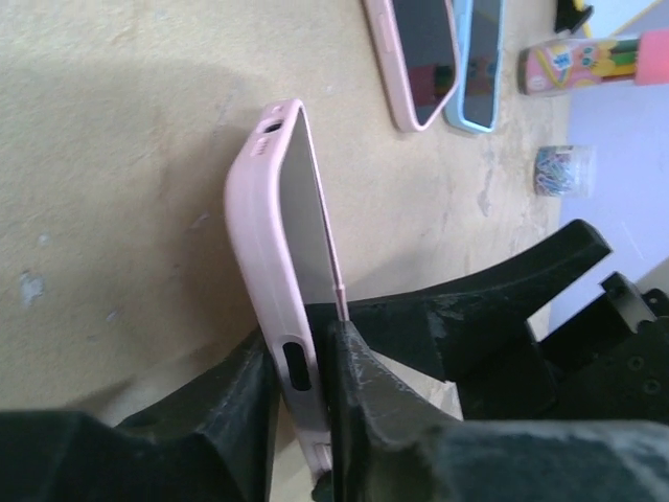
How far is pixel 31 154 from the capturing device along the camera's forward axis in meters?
0.106

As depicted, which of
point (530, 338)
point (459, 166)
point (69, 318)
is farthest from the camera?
point (459, 166)

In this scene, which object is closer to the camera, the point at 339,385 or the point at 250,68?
the point at 339,385

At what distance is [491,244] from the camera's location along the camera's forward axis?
1.345 feet

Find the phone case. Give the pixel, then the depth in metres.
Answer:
(259,231), 0.098 metres

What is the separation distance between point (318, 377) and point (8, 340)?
7.6 centimetres

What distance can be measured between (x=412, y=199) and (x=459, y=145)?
0.266 ft

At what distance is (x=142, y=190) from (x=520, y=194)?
0.421 metres

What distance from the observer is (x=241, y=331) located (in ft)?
0.552

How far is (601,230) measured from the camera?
66.2cm

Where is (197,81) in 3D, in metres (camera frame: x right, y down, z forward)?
(-0.043, -0.054, 0.142)

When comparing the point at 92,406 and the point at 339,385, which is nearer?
the point at 339,385

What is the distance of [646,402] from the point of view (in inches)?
5.74

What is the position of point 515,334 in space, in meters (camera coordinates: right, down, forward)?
(0.084, 0.039, 0.209)

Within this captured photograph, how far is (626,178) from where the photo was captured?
63.8cm

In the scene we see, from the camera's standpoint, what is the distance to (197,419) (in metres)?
0.071

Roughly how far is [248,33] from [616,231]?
66.3 centimetres

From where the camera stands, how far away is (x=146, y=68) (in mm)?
128
